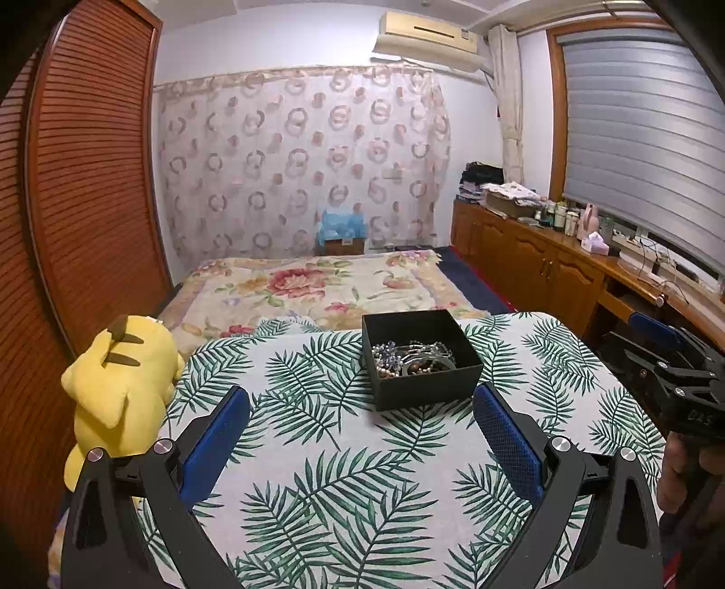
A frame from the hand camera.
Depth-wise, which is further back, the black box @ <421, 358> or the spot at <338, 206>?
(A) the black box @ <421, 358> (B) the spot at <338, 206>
(B) the spot at <338, 206>
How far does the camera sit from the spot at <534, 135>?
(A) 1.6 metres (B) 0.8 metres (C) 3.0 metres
(A) 1.6 metres
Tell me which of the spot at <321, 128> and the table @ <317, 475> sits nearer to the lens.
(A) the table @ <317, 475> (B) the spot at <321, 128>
(A) the table @ <317, 475>
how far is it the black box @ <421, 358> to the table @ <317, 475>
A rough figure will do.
0.2 metres
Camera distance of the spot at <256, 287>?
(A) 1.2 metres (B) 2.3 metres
(A) 1.2 metres
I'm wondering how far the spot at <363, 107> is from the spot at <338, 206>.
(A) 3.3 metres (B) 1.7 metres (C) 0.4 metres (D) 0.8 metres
(D) 0.8 metres
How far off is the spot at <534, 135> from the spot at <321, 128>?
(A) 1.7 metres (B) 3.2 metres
(A) 1.7 metres
